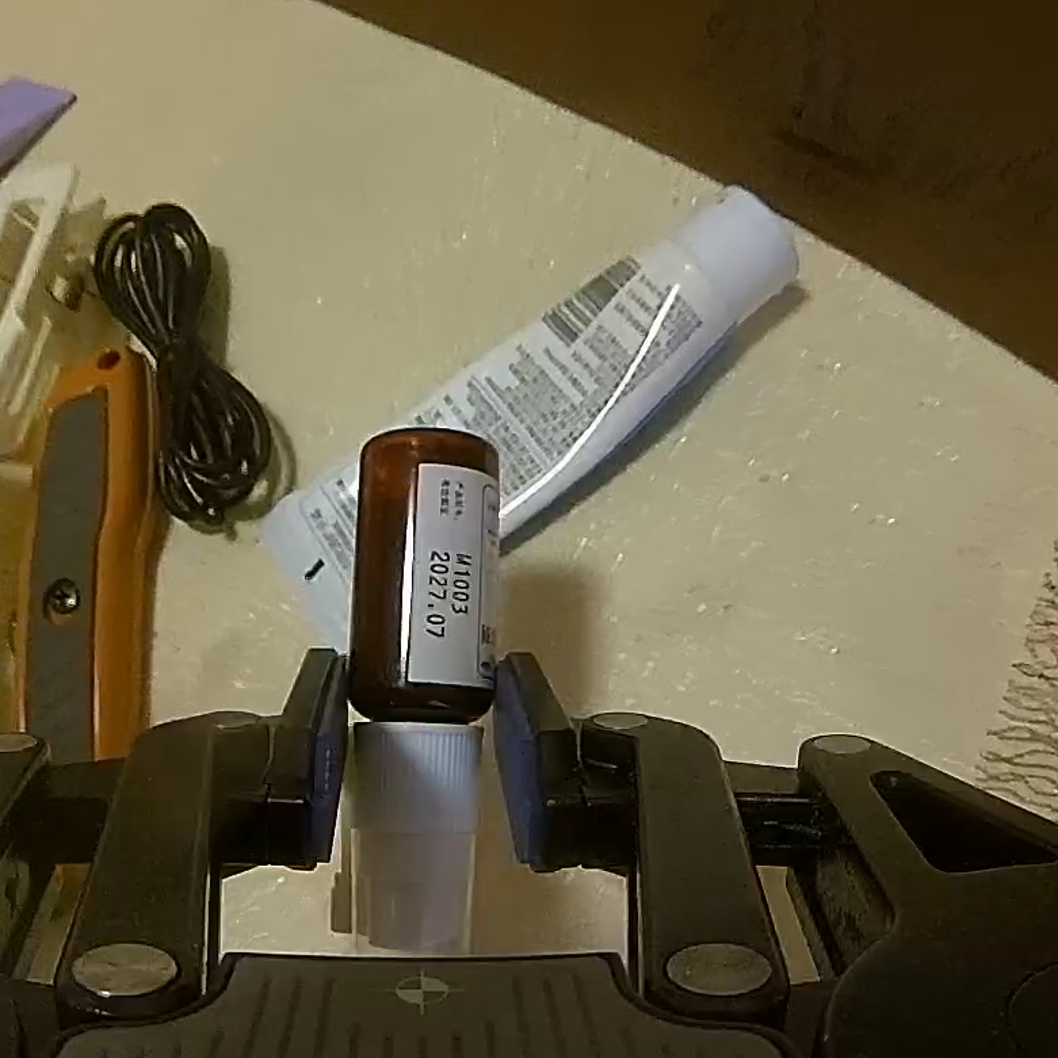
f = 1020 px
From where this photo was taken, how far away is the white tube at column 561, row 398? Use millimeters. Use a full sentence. The white tube at column 561, row 398 sits 225 mm from the camera.
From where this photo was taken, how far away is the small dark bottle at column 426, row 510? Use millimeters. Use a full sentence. The small dark bottle at column 426, row 510 sits 141 mm from the camera.
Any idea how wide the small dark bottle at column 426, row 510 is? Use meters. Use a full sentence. The span of the small dark bottle at column 426, row 510 from edge to edge is 0.020 m.
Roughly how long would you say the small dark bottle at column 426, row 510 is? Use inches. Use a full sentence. Lengthwise, the small dark bottle at column 426, row 510 comes in at around 1.6 in.
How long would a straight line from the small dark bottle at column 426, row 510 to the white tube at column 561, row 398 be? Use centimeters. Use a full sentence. distance from the small dark bottle at column 426, row 510 to the white tube at column 561, row 398 is roughly 9.1 cm
